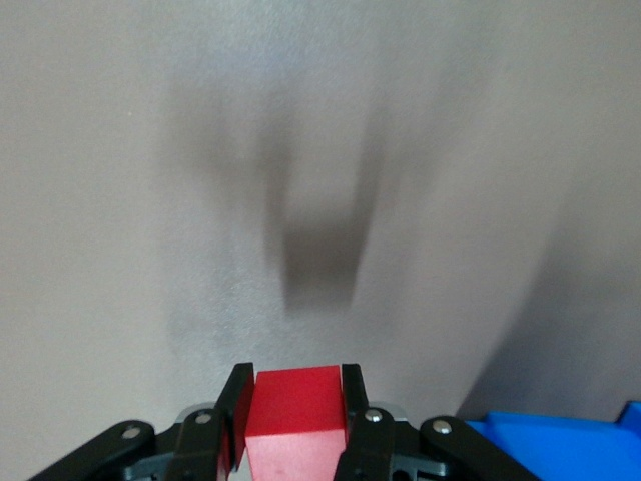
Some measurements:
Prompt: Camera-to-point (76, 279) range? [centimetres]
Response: It's 19.6 cm away.

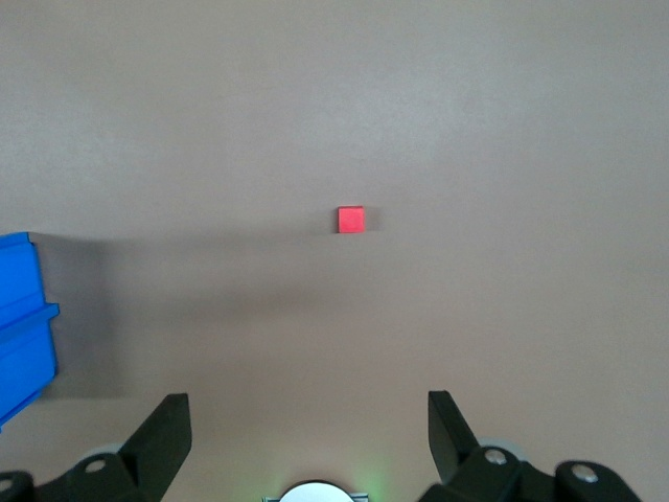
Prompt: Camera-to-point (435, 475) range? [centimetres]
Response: It's 69.7 cm away.

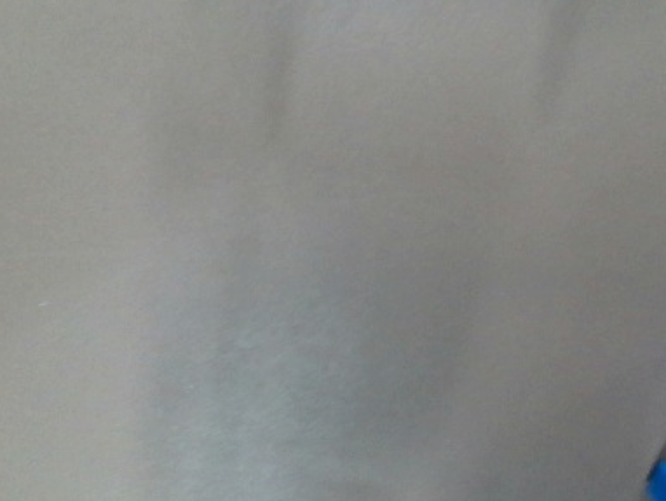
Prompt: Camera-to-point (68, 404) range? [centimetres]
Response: It's 29.2 cm away.

